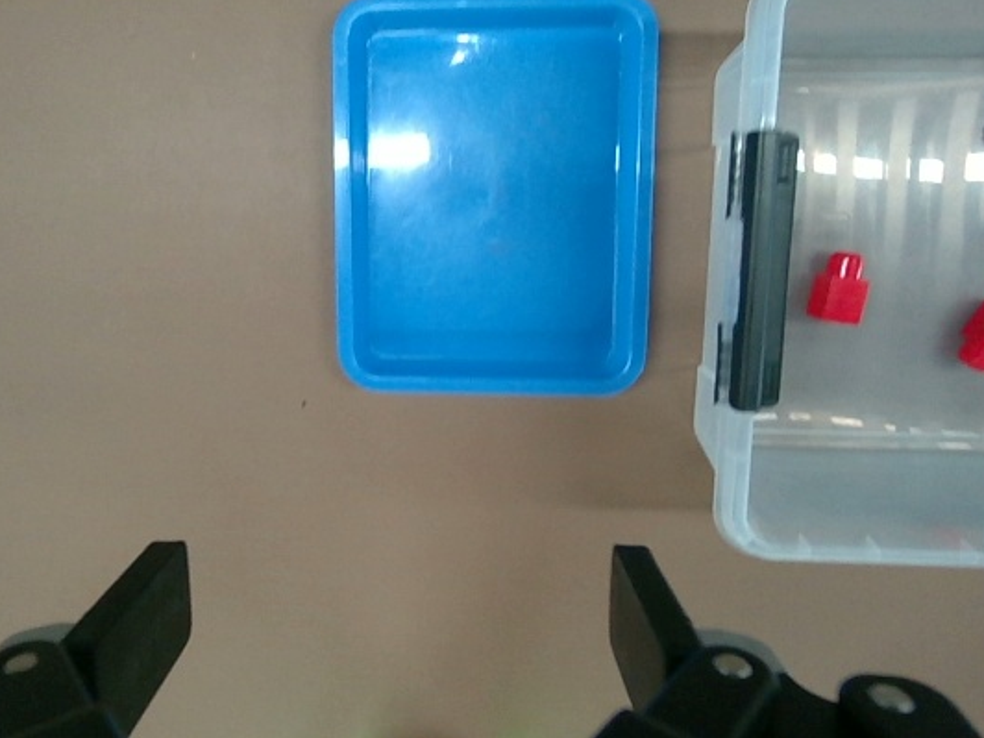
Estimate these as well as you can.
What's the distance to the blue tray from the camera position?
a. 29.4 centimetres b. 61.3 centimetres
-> b
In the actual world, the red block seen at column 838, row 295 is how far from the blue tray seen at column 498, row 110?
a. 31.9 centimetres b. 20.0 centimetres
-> a
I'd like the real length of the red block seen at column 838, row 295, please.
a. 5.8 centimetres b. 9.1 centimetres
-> a
